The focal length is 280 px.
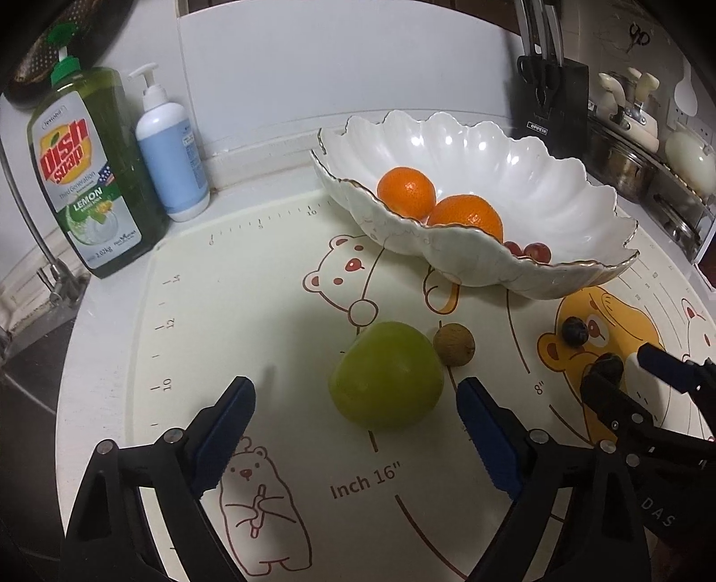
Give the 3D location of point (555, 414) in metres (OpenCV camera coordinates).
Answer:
(0.114, 0.063, 0.116)

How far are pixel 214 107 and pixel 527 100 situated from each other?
1.586ft

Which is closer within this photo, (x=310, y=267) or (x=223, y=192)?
(x=310, y=267)

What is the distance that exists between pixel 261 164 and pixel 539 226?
32.7 centimetres

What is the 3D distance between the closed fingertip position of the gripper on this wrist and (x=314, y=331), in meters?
0.042

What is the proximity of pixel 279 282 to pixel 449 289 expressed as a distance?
117 mm

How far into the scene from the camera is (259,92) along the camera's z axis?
0.243 metres

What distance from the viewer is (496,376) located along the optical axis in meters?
0.136

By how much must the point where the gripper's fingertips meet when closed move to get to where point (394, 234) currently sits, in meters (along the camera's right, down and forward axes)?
(0.021, -0.071, 0.009)

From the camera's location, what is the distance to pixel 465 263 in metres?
0.123

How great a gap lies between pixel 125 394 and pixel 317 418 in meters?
0.136

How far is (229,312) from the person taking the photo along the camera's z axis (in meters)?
0.172

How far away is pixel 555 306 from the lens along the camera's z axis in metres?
0.165

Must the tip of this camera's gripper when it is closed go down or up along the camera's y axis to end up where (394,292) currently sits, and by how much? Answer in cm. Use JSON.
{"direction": "up", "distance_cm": 4.3}

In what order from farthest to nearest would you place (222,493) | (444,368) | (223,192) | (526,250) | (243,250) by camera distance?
1. (223,192)
2. (243,250)
3. (526,250)
4. (444,368)
5. (222,493)

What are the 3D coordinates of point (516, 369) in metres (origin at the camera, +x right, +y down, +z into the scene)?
(0.094, 0.038, 0.138)

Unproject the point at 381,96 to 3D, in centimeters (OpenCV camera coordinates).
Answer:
(3.7, -28.6, 29.8)

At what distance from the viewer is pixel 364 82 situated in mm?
276

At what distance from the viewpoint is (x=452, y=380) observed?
137 millimetres

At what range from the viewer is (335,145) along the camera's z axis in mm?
216

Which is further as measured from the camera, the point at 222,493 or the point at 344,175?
the point at 344,175

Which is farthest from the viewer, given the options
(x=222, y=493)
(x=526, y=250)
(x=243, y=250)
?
(x=243, y=250)

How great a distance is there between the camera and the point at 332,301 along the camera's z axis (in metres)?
0.175

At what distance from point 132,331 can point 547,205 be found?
1.345ft

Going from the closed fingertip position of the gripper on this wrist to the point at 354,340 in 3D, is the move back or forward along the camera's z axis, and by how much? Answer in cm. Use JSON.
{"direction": "forward", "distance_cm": 2.6}

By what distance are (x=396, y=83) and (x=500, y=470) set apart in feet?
1.385

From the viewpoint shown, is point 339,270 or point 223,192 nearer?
point 339,270
